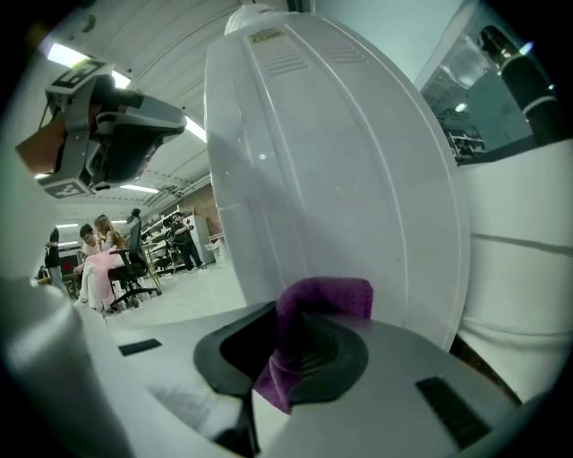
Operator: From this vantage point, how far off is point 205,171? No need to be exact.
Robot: 350 cm
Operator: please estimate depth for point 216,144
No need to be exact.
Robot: 12 cm
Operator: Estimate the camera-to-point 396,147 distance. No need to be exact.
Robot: 10 cm
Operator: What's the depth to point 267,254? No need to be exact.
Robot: 12 cm
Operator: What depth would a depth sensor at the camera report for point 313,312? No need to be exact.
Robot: 8 cm
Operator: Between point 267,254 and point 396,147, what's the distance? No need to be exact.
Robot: 16 cm
